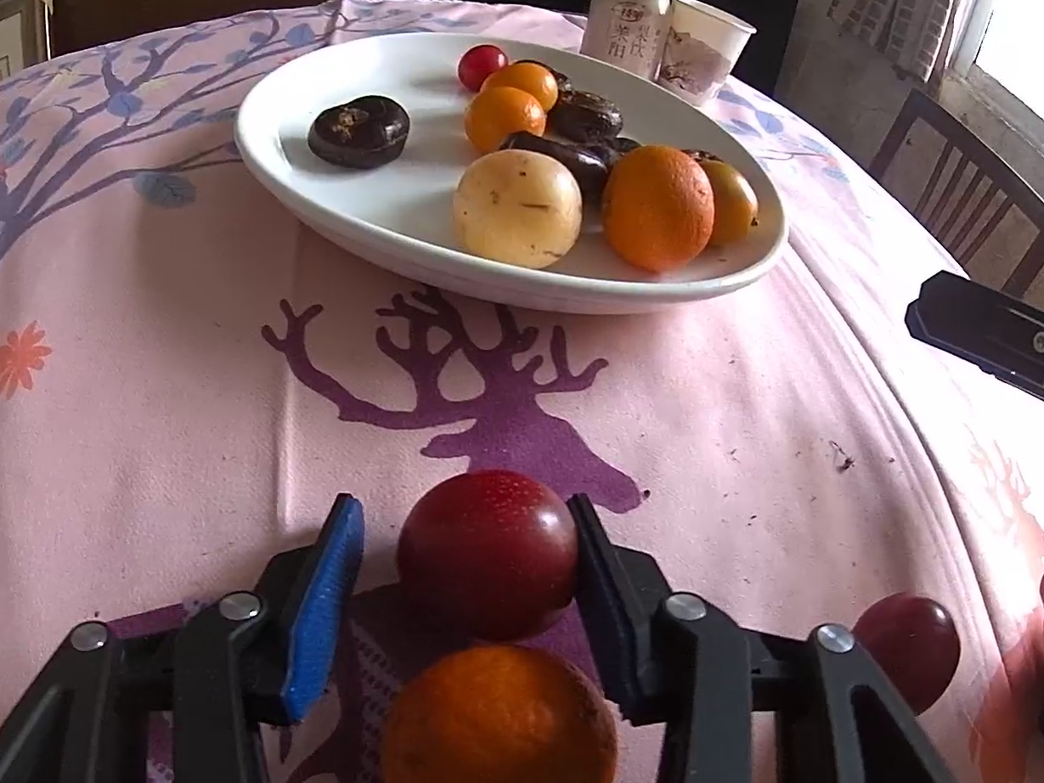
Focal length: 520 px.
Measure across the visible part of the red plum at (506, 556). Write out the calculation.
Actual size ≈ 3.7 cm
Edges: (397, 546), (577, 563)
Apparent size = √((577 − 397)² + (563 − 546)²) = 181 px
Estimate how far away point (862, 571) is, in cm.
13.1
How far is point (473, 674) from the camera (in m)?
0.081
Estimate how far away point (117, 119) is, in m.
0.251
